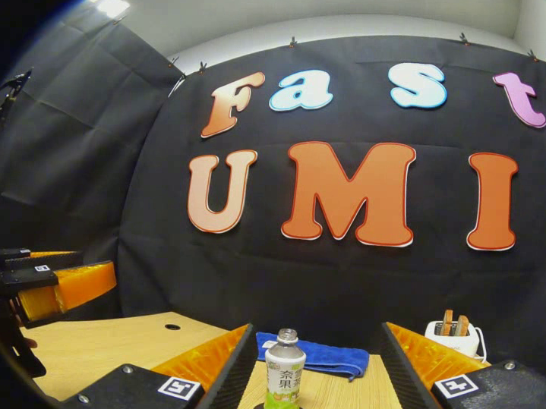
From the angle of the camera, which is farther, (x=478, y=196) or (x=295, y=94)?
(x=295, y=94)

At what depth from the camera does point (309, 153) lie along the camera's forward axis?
68.6 centimetres

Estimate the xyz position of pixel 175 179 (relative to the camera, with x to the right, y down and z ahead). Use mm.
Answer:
(-396, -117, 924)

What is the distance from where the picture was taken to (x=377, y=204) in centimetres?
55.5

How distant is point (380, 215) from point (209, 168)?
0.595 metres

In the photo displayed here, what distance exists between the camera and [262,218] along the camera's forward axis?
2.299 ft

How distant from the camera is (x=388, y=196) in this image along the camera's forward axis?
0.547 m

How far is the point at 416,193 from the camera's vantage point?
0.521 meters

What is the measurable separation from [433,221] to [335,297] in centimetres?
32.5

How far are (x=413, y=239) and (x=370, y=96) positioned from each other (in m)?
0.527

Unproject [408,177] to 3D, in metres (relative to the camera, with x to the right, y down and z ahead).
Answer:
(0.333, -0.081, 0.539)

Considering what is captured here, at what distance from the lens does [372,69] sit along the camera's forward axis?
0.712 metres

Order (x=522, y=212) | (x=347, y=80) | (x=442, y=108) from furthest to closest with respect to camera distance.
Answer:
(x=347, y=80) → (x=442, y=108) → (x=522, y=212)

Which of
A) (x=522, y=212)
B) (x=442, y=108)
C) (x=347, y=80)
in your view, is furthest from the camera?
(x=347, y=80)

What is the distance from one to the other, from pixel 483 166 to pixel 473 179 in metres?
0.056

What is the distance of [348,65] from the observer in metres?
0.764

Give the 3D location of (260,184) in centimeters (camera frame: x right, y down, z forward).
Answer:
(-4.0, -7.0, 73.8)

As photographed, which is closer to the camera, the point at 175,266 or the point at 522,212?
the point at 522,212

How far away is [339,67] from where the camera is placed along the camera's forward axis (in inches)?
30.68

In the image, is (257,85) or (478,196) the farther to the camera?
(257,85)

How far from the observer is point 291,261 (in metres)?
0.626

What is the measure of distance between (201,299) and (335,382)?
0.511 metres

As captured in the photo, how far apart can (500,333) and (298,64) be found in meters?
1.276
